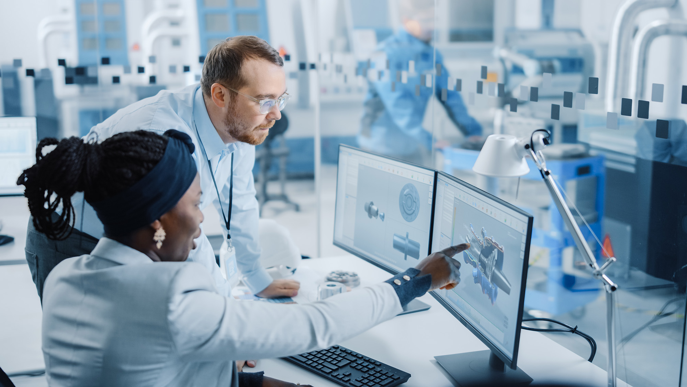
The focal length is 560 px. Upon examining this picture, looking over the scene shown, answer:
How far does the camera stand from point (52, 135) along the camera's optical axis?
3.53m

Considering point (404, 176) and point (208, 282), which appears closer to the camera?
point (208, 282)

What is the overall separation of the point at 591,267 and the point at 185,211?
790 mm

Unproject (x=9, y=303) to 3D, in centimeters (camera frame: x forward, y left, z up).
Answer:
(208, 125, -41)

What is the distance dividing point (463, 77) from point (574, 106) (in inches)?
43.3

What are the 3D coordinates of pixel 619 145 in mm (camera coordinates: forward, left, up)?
(2166, -1069, 186)

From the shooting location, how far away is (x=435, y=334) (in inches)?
57.9

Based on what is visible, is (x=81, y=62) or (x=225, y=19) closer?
(x=81, y=62)

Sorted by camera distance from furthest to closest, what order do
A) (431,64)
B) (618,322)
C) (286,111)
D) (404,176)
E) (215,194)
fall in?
(286,111), (431,64), (618,322), (215,194), (404,176)

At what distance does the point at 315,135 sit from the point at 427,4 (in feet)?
3.59

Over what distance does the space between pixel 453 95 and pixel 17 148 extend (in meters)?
2.00

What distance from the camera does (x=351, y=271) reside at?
1.95 m

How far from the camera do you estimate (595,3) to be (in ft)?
7.86

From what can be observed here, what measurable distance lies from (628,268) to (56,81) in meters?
3.15

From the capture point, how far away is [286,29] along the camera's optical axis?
420 centimetres

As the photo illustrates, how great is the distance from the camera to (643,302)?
1.98m

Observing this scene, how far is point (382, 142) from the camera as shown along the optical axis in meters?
3.68

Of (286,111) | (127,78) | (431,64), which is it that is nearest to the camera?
(431,64)

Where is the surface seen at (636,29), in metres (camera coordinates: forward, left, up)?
(2.01, -1.05, 0.59)

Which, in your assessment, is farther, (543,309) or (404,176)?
(543,309)

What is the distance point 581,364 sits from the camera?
1.31 metres

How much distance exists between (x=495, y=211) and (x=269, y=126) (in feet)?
2.63

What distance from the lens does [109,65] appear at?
3373 millimetres
